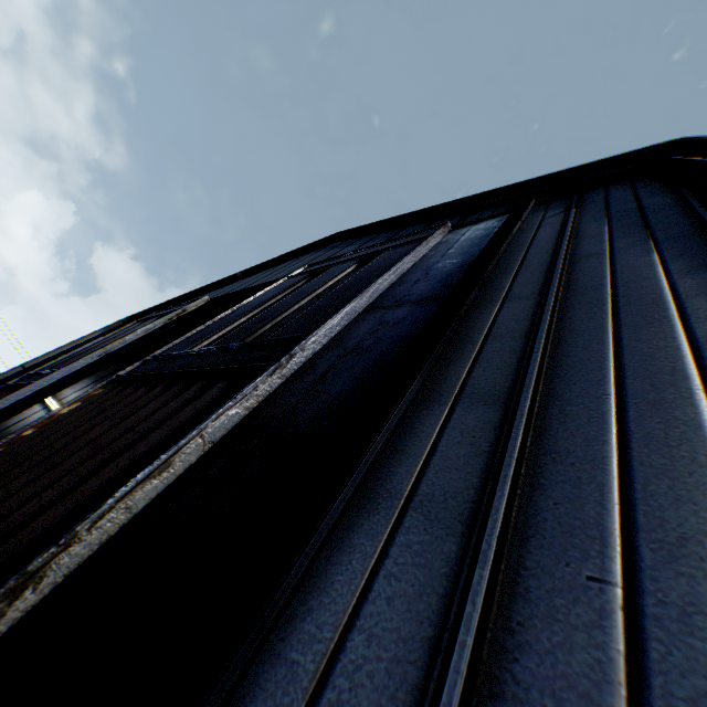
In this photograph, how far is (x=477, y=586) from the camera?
1373 mm

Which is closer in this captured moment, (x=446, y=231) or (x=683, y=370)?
(x=683, y=370)

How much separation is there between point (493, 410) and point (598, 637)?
1.25m

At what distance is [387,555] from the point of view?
163 centimetres

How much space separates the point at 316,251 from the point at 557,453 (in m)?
15.9

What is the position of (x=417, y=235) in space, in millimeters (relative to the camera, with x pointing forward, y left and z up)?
(8414, -1512, 2800)

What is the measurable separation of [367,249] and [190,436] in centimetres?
765

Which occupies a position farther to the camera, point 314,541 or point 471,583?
point 314,541

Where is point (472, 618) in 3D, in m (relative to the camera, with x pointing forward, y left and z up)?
(1.29, -0.43, -0.96)

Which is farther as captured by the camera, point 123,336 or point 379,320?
point 123,336

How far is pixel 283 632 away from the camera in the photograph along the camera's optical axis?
1.49 m

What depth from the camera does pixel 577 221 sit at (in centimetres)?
520

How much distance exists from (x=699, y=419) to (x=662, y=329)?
35.8 inches

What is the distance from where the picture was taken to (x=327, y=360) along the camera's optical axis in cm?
394

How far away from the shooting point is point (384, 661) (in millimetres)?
1268

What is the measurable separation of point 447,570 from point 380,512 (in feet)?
1.54

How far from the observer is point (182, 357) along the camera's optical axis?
613 centimetres

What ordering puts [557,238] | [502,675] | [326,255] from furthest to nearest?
1. [326,255]
2. [557,238]
3. [502,675]

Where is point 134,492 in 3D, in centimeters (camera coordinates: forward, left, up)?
(264, 164, -104)

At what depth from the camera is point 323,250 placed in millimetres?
15836

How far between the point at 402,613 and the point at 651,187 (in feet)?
22.5

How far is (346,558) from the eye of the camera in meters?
1.69

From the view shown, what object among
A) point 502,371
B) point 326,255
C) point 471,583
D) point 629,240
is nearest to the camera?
point 471,583
